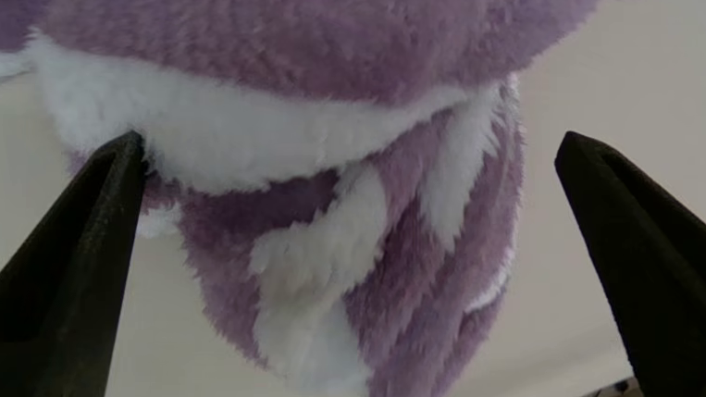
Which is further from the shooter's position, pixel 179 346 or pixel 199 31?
pixel 179 346

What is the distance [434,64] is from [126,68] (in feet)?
0.18

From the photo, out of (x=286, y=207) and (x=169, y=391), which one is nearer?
(x=286, y=207)

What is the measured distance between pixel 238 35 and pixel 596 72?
0.15 metres

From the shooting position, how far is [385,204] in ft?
0.36

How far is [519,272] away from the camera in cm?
21.6

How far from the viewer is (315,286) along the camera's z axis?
115mm

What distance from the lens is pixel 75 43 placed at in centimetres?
10.6

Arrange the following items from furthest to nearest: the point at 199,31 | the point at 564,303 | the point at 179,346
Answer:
the point at 564,303 → the point at 179,346 → the point at 199,31

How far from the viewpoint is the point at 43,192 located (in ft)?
0.54

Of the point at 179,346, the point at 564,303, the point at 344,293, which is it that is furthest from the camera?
the point at 564,303

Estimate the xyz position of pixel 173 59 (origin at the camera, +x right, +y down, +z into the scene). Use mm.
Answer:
(-31, -24, 101)

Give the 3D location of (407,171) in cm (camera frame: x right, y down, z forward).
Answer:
(1.0, -0.5, 11.2)

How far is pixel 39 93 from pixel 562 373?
202 millimetres

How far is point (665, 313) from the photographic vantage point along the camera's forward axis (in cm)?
9.0

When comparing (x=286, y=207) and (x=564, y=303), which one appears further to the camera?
(x=564, y=303)

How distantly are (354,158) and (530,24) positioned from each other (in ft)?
0.12

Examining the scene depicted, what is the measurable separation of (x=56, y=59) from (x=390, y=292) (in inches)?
3.16

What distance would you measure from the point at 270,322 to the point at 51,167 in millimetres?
85

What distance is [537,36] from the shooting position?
0.348 ft

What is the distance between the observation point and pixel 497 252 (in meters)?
0.14

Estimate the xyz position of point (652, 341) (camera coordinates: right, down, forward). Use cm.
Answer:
(4.6, 2.2, 9.5)

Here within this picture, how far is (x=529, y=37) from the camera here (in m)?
0.10
